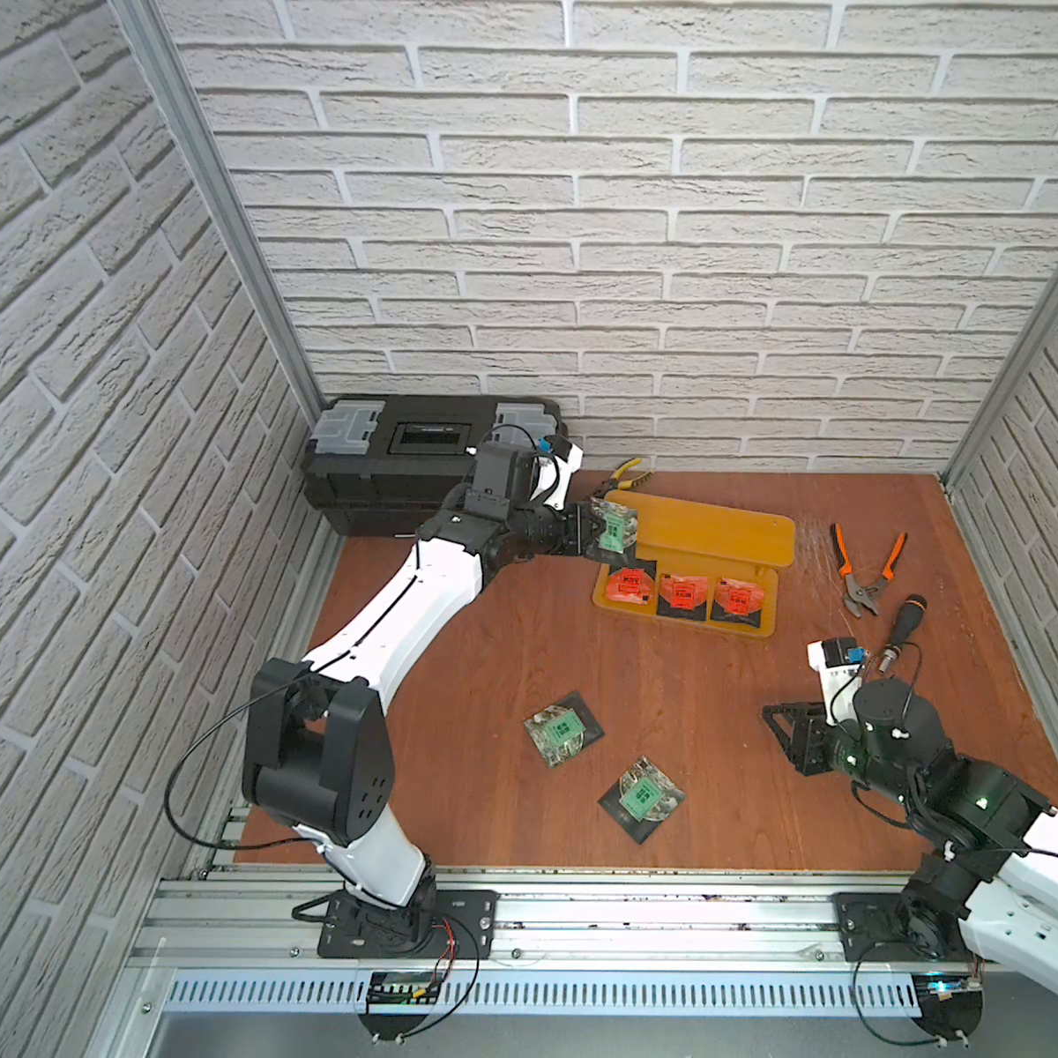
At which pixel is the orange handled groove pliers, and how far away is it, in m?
(857, 598), 1.047 m
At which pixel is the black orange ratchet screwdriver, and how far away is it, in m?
(916, 604), 1.013 m
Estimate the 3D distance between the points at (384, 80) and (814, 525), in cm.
91.6
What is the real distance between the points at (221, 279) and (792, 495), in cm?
98.0
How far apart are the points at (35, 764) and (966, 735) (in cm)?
110.4
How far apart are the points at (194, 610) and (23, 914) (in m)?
0.346
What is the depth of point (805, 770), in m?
0.676
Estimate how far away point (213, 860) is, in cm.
82.0
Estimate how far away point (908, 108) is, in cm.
79.2
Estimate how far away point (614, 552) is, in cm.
86.3
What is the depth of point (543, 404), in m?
1.102
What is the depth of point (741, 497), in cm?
120.3
